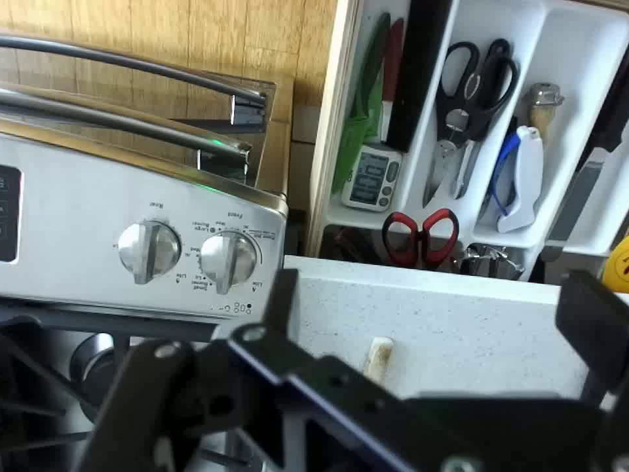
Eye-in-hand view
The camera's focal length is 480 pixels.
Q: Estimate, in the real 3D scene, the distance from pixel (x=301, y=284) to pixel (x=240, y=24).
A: 14.8 inches
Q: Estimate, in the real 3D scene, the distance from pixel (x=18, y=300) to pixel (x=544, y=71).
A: 22.8 inches
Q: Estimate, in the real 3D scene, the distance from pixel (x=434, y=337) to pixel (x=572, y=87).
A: 12.5 inches
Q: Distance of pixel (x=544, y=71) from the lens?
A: 20.2 inches
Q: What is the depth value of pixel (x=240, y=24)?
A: 25.6 inches
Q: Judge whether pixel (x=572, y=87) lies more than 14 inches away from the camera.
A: yes
